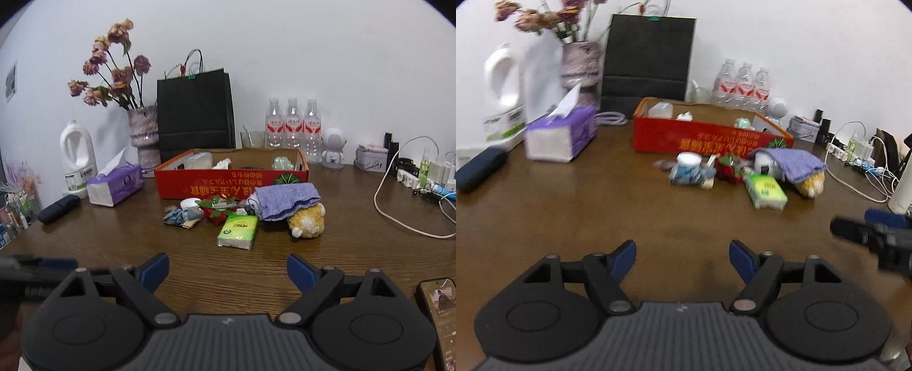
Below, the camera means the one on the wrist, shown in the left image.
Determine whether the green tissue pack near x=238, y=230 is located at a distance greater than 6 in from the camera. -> yes
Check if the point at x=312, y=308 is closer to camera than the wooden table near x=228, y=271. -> yes
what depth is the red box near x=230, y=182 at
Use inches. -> 16
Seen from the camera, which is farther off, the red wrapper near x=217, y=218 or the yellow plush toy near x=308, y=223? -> red wrapper
